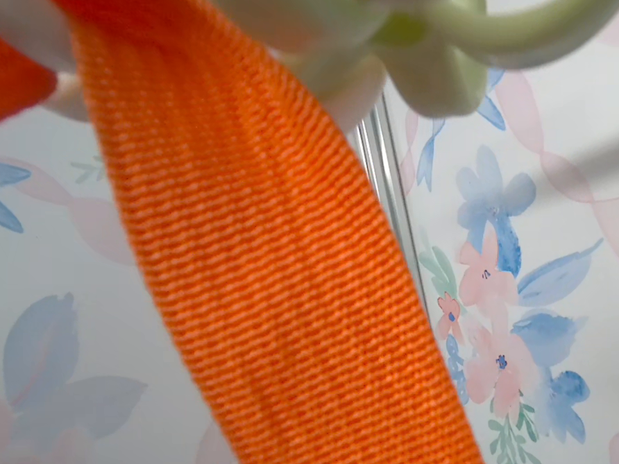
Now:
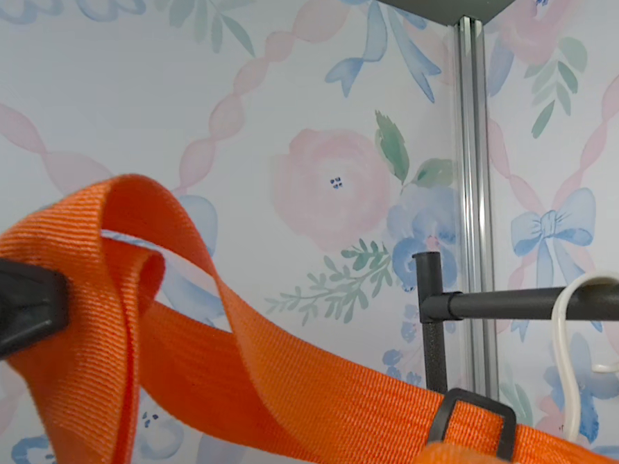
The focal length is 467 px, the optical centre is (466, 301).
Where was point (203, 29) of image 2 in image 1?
out of view
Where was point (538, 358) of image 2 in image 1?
[449, 200]
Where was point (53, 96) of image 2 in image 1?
out of view
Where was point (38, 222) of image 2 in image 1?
moved
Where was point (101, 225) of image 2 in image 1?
moved
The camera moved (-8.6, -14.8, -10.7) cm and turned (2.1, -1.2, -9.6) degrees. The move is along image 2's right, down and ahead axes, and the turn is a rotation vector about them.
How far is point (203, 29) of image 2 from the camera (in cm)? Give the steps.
Same point in image 1: out of view, so can't triangulate
Depth ≈ 48.2 cm
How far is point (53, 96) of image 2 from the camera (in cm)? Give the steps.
Same point in image 1: out of view, so can't triangulate
Depth ≈ 41.6 cm
